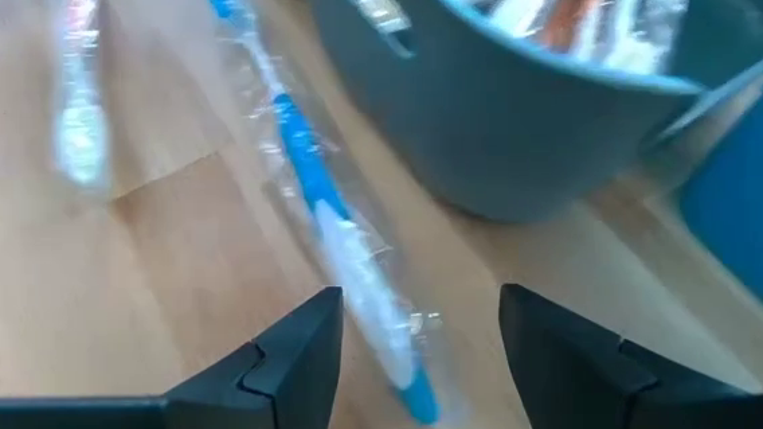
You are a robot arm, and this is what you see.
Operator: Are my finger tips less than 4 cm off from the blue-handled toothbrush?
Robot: Yep
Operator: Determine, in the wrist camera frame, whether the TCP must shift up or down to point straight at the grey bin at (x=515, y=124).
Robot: Up
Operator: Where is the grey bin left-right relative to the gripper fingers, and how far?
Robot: Right 1.5 cm
